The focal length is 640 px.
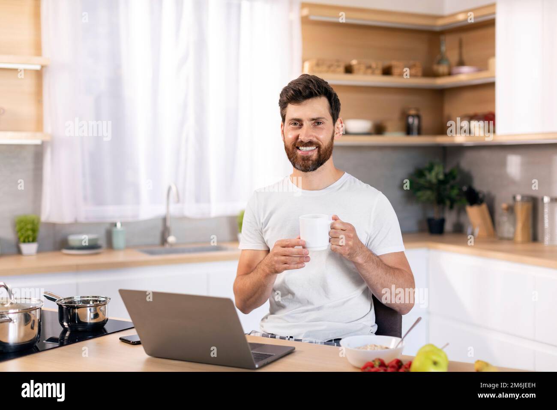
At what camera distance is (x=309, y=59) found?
4188 mm

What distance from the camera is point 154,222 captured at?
12.8 feet

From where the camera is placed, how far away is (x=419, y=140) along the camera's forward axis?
168 inches

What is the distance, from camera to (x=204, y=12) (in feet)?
12.5

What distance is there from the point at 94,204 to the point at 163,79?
82cm

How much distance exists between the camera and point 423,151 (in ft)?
15.4

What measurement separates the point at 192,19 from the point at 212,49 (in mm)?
207

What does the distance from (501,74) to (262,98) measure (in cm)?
142

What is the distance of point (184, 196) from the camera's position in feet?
12.6

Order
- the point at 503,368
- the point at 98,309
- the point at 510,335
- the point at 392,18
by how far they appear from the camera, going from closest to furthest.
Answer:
the point at 503,368 < the point at 98,309 < the point at 510,335 < the point at 392,18

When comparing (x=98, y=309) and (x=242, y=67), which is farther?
(x=242, y=67)

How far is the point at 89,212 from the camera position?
359 centimetres

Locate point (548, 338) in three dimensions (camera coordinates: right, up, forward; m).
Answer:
(1.33, -0.66, 3.16)

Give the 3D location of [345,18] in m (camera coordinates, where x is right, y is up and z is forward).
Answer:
(0.42, 1.17, 4.04)

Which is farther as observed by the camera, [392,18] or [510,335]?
[392,18]

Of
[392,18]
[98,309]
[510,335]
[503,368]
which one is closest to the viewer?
[503,368]

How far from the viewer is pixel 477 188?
4441mm

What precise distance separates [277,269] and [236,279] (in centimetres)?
32

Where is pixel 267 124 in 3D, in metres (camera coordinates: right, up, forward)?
(-0.07, 0.49, 3.91)

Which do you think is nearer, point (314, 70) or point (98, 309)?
point (98, 309)

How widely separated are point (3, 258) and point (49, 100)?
0.88 m

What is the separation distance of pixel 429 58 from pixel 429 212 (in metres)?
1.12

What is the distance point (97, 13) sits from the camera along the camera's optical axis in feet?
11.7
